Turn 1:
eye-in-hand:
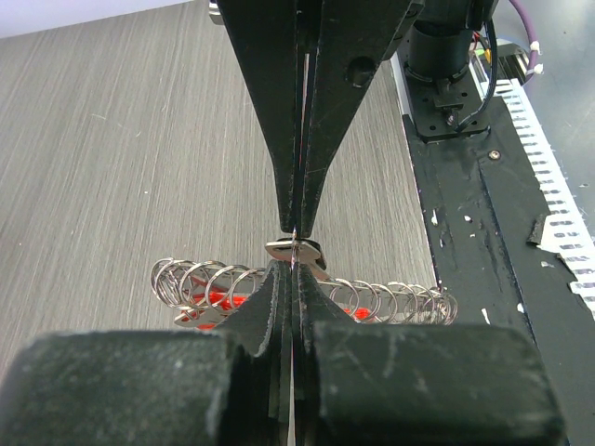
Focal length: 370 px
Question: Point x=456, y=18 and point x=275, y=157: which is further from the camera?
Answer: Point x=456, y=18

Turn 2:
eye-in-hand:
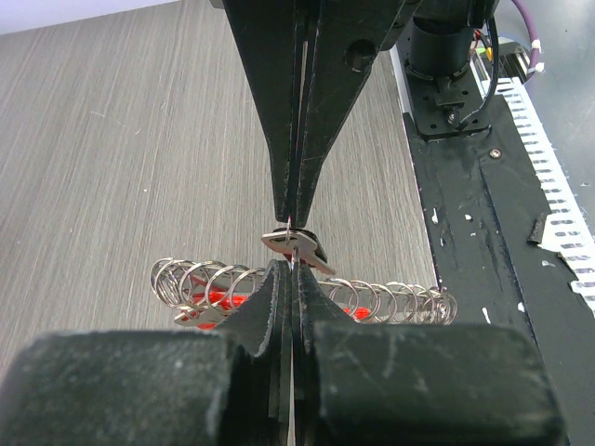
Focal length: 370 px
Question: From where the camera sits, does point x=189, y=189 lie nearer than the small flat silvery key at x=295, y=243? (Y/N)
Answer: N

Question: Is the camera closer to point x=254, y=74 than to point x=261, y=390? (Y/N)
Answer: N

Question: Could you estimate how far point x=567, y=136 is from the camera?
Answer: Approximately 34.4 cm

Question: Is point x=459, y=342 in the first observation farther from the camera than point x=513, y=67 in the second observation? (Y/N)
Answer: N

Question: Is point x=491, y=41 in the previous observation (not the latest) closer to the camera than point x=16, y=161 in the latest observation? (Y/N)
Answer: Y

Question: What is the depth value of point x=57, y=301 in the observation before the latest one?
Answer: Approximately 36.1 cm

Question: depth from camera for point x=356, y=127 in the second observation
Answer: Approximately 39.6 cm

